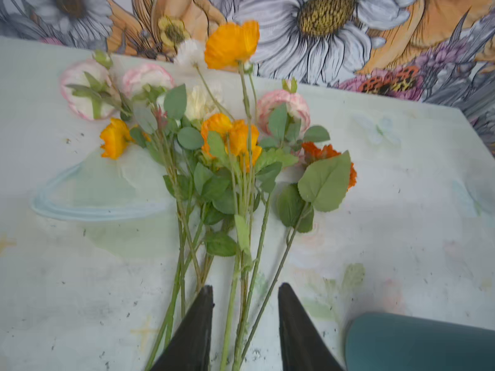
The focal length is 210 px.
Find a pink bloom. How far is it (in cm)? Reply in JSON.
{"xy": [150, 74], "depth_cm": 29.9}
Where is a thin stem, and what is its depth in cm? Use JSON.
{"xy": [304, 209], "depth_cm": 31.5}
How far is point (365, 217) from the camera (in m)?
0.360
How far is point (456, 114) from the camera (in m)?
0.590
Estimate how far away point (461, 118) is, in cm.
58.4
